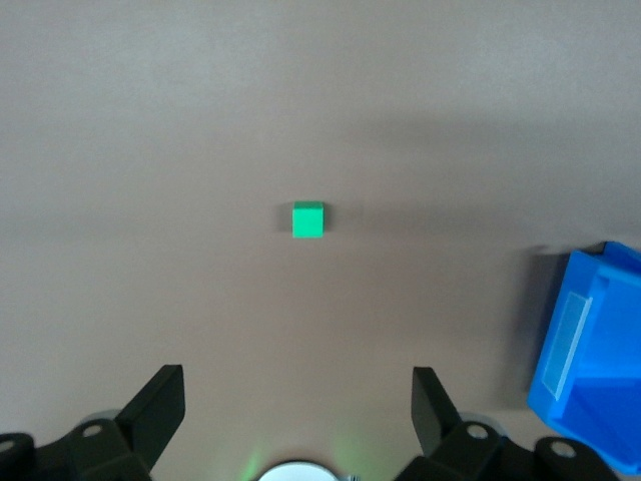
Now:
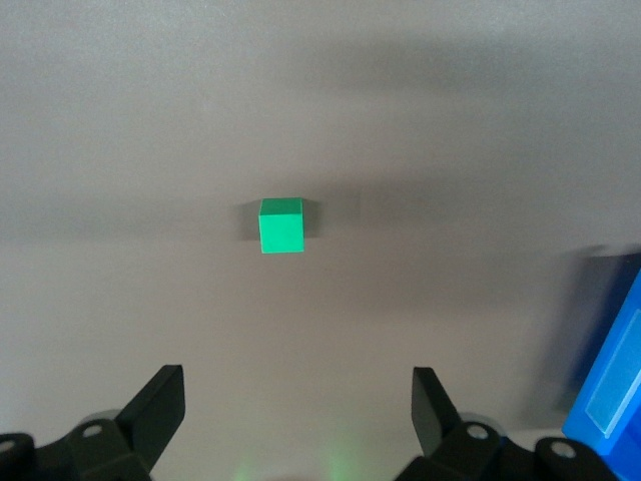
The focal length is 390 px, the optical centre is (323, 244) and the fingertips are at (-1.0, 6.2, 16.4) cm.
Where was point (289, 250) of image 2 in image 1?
[312, 236]
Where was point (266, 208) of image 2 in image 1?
[298, 205]
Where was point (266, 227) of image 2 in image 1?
[298, 218]
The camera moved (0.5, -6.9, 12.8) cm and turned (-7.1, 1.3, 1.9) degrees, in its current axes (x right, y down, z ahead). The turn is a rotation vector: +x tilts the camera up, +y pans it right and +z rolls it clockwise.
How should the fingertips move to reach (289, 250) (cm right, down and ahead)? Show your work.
Same point in image 1: (312, 236)
Lens distortion: small
Without the rotation = (312, 236) rotated by (7.1, -1.3, -1.9) degrees = (302, 188)
Disparity in y = 188 - 250 = -62 px
Pixels from centre = 188 - 244 = -56 px
Depth = (focal length * move down - pixels from centre * move ahead) / disparity = (390 * (-6.9) - (-56) * 12.8) / (-62) = (-2691 - (-716.8)) / (-62) = -1974.2 / (-62) = 31.8 cm
Right of the camera = (x - centre x) * depth / focal length = (289 - 323) * 31.8 / 390 = -2.8 cm
Down from the camera = (y - centre y) * depth / focal length = (250 - 244) * 31.8 / 390 = 0.5 cm
From the fingertips = (right, down, depth) - fingertips = (-2.8, 0.5, 31.8) - (-1.0, 6.2, 16.4) = (-1.8, -5.7, 15.4) cm
Between the fingers? no
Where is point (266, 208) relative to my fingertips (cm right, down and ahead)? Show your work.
Same point in image 1: (298, 205)
Lens distortion: small
Without the rotation = (298, 205) rotated by (7.1, -1.3, -1.9) degrees = (286, 156)
Disparity in y = 156 - 208 = -52 px
Pixels from centre = 156 - 244 = -88 px
Depth = (focal length * move down - pixels from centre * move ahead) / disparity = (390 * (-6.9) - (-88) * 12.8) / (-52) = (-2691 - (-1126.4)) / (-52) = -1564.6 / (-52) = 30.1 cm
Right of the camera = (x - centre x) * depth / focal length = (266 - 323) * 30.1 / 390 = -4.4 cm
Down from the camera = (y - centre y) * depth / focal length = (208 - 244) * 30.1 / 390 = -2.8 cm
From the fingertips = (right, down, depth) - fingertips = (-4.4, -2.8, 30.1) - (-1.0, 6.2, 16.4) = (-3.4, -9.0, 13.7) cm
Between the fingers? no
